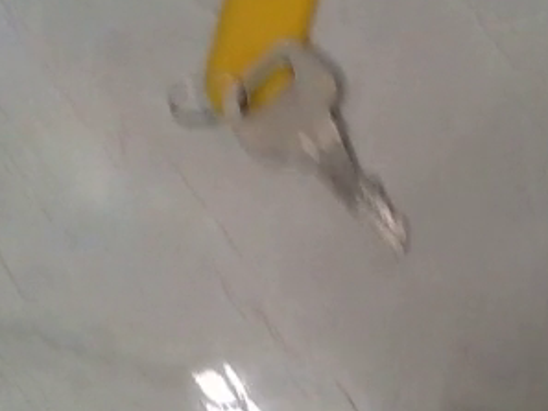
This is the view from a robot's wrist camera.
- the key at x=270, y=15 ↔ pixel x=216, y=395 distance (m): 0.086
- pixel x=355, y=196 z distance from camera (m): 0.153
- pixel x=355, y=196 / pixel x=388, y=238 distance (m): 0.012
- point-to-point distance pixel x=174, y=126–pixel x=493, y=371 (m): 0.092
- the key at x=270, y=15 distance from lens (m): 0.167
